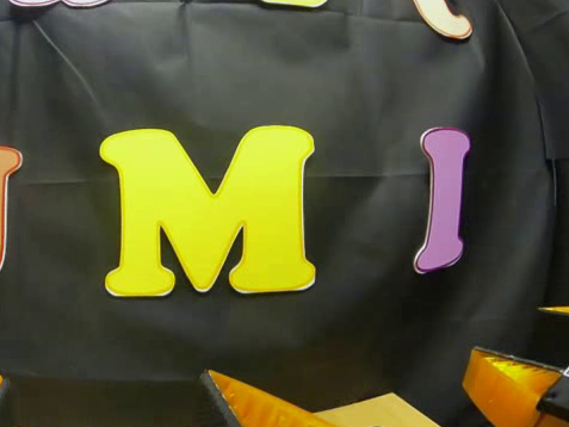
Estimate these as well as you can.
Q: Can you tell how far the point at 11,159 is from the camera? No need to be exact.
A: Roughly 0.39 meters.
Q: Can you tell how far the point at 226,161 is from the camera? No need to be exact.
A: Roughly 0.50 meters.
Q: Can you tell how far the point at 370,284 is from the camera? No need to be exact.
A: Roughly 0.61 meters.
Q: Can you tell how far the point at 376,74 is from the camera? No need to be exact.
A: Roughly 0.58 meters.
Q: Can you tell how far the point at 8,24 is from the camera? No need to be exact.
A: Roughly 0.39 meters.
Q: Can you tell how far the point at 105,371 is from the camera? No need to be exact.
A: Roughly 0.46 meters.
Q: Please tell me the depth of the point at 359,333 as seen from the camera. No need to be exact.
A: Roughly 0.61 meters.
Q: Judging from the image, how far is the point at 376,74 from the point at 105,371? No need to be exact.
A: Roughly 0.66 meters.
